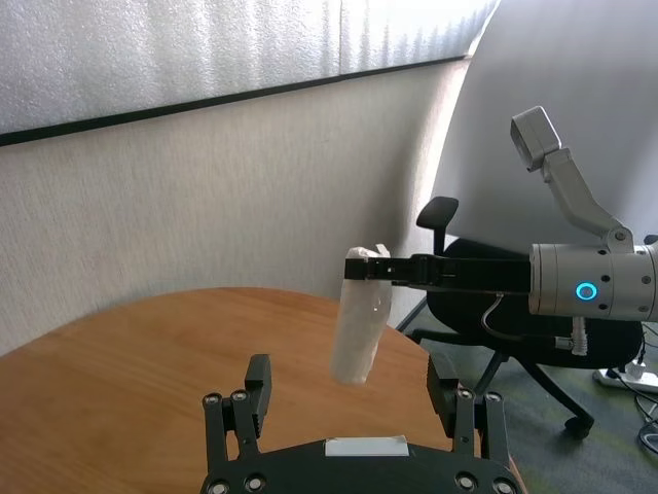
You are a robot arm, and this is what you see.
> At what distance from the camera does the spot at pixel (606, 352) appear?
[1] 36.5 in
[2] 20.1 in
[1]
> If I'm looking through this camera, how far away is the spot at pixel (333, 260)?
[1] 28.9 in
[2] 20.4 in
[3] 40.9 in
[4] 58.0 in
[3]
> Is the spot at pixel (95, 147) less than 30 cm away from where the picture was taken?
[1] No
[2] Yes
[1]
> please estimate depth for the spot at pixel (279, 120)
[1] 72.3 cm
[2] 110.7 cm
[1]
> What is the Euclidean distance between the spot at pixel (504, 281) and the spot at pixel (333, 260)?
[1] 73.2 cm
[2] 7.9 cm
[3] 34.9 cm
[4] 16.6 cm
[1]
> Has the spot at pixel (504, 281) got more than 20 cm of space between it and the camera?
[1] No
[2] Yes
[2]
